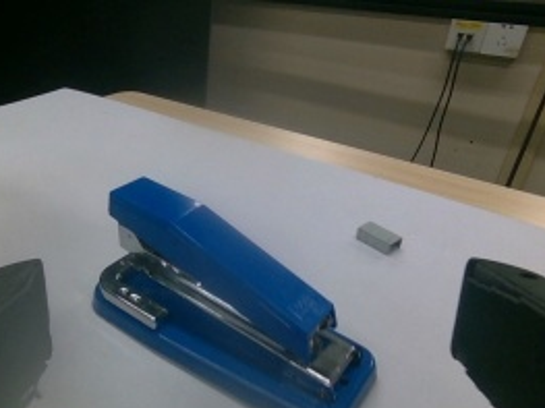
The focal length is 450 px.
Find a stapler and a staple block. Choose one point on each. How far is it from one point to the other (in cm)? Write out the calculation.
Stapler: at (228, 301), depth ≈ 18.3 cm
Staple block: at (378, 239), depth ≈ 26.8 cm
Gap across the image ≈ 9.6 cm
Depth gap = 26.8 - 18.3 = 8.5 cm
Distance = √(gap across the image² + depth gap²) = √(9.6² + 8.5²) = 12.8 cm
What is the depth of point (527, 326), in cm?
7.4
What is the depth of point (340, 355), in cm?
17.7
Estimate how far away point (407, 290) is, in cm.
23.8
